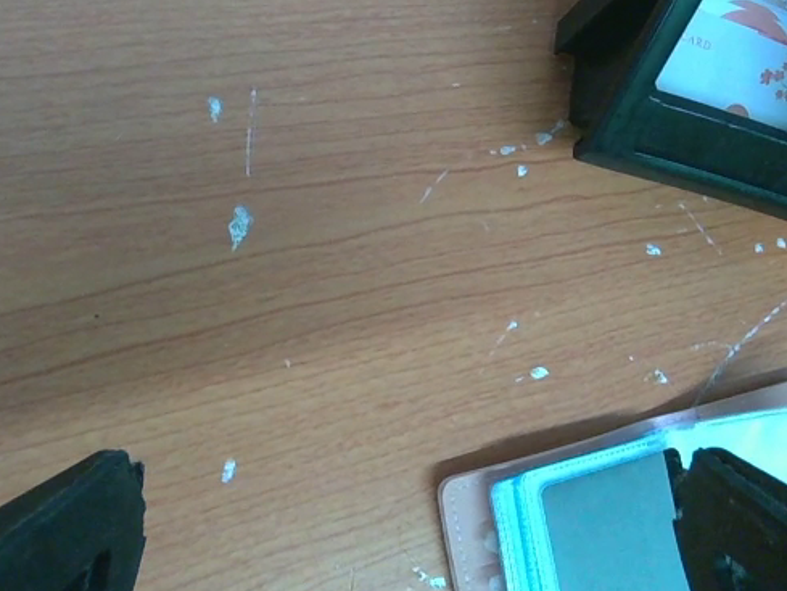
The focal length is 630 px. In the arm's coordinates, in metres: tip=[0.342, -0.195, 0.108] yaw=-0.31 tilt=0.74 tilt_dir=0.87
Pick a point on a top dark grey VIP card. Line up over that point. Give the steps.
Top dark grey VIP card: at (623, 586)
Going straight down, the gripper lands at: (300, 453)
Error right in the image ≈ 0.097 m
Error up in the image ≈ -0.041 m
Image right, in the arm's axes = (cos(yaw), sin(yaw)) = (cos(-0.31), sin(-0.31)) = (0.952, -0.305)
Image up, in the arm's axes = (-sin(yaw), cos(yaw)) = (0.305, 0.952)
Move = error right × image right + error up × image up = 0.097 × (0.952, -0.305) + (-0.041) × (0.305, 0.952) = (0.080, -0.069) m
New position = tip + move = (0.342, -0.195) + (0.080, -0.069) = (0.422, -0.264) m
Length of the move = √(0.080² + (-0.069)²) = 0.106 m
Lined up to begin with (within 0.02 m)? 0.106 ≥ 0.02, so no
